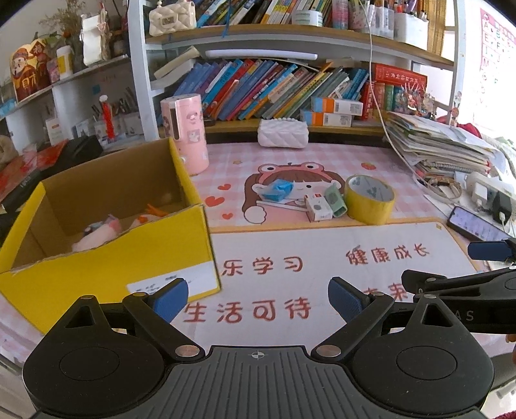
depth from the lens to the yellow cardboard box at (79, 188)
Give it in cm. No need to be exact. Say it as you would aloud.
thirty centimetres

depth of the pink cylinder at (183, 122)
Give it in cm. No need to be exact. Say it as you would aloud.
forty-one centimetres

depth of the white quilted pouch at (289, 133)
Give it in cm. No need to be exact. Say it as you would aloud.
fifty-four centimetres

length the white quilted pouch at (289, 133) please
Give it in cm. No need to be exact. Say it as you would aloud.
twelve centimetres

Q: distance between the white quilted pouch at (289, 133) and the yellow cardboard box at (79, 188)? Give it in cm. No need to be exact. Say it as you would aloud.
forty-six centimetres

